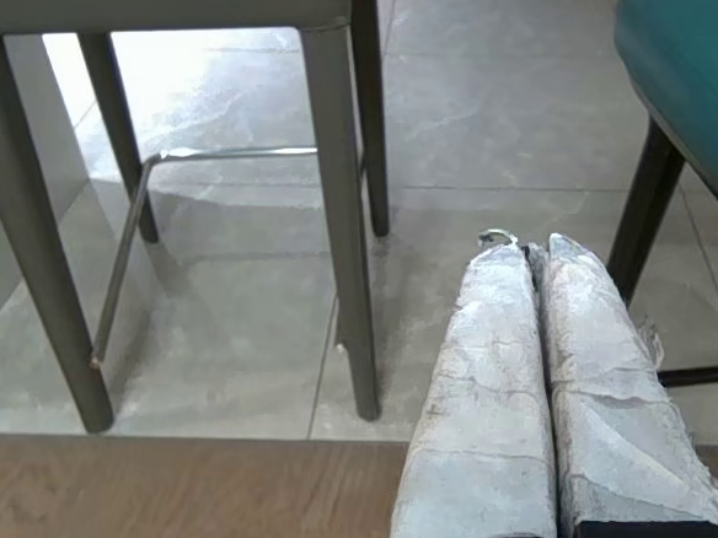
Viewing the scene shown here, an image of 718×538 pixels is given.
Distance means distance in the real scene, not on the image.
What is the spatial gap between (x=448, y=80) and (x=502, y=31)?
1.036 ft

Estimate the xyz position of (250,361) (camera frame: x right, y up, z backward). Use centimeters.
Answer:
(-15.2, -13.4, -116.4)

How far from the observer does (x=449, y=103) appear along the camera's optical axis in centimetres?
175.6

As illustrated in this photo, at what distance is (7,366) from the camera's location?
1190mm

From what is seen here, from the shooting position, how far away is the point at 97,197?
60.30 inches

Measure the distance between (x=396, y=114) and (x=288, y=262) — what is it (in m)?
0.54

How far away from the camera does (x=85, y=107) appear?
5.895ft

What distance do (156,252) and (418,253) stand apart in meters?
0.43

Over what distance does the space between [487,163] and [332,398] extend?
2.177 ft

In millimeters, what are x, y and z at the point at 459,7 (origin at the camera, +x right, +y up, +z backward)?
(278, 709, -2184)

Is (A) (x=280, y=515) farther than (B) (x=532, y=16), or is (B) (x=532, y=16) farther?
(B) (x=532, y=16)

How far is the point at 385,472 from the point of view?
998 mm

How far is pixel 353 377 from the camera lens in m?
1.02

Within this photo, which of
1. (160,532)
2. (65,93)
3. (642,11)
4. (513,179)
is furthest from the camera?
(65,93)

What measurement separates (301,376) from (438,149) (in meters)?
0.66

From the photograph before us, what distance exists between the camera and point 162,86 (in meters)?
1.88

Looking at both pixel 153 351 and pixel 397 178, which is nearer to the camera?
pixel 153 351

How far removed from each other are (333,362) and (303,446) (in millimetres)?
154

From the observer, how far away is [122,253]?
114.8 cm

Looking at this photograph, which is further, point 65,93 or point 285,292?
point 65,93

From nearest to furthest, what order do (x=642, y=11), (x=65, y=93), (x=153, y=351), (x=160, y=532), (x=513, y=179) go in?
(x=642, y=11)
(x=160, y=532)
(x=153, y=351)
(x=513, y=179)
(x=65, y=93)

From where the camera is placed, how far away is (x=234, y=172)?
1558 millimetres

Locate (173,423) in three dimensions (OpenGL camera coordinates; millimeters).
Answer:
(-241, -205, -1082)
